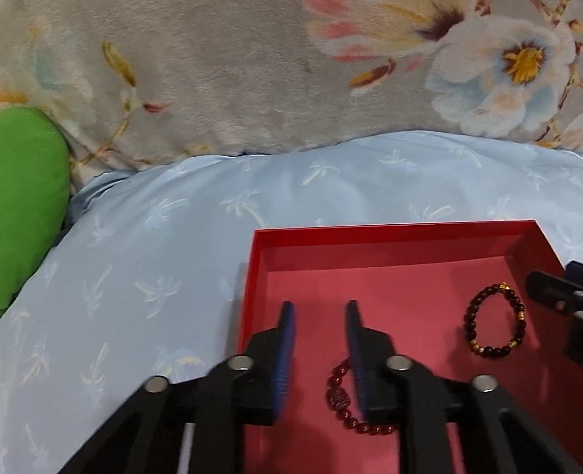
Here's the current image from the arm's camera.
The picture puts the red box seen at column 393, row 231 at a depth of 0.197 metres.
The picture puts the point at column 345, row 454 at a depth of 0.136 metres.
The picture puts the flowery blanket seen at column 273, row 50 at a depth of 0.247 metres.
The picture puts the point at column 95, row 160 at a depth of 0.367 metres.
